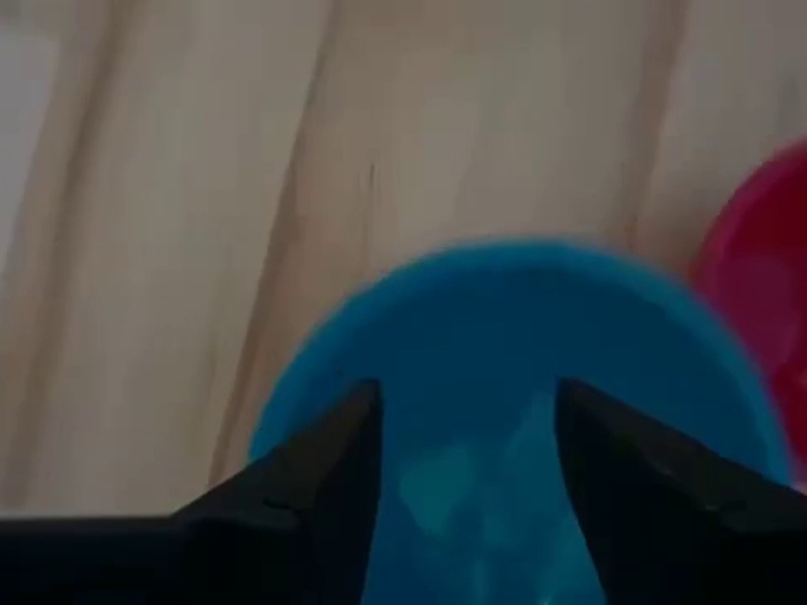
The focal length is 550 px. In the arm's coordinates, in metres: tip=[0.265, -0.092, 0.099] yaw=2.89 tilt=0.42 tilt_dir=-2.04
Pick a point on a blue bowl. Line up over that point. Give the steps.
Blue bowl: at (616, 321)
Spot straight below the gripper: (427, 372)
Offset right in the picture: about 0.055 m
Offset up in the picture: about 0.018 m
Picture right, in the arm's axes = (cos(yaw), sin(yaw)) = (cos(2.89), sin(2.89)) = (-0.969, 0.249)
Picture up, in the arm's axes = (-sin(yaw), cos(yaw)) = (-0.249, -0.969)
Move = offset right * picture right + offset up * picture up = 0.055 * (-0.969, 0.249) + 0.018 * (-0.249, -0.969) = (-0.058, -0.004) m
Target = tip + move = (0.265, -0.092) + (-0.058, -0.004) = (0.207, -0.096) m
Length of the move = sqrt((-0.058)^2 + (-0.004)^2) = 0.058 m
Lined up already (within 0.02 m)? 0.058 >= 0.02, so no
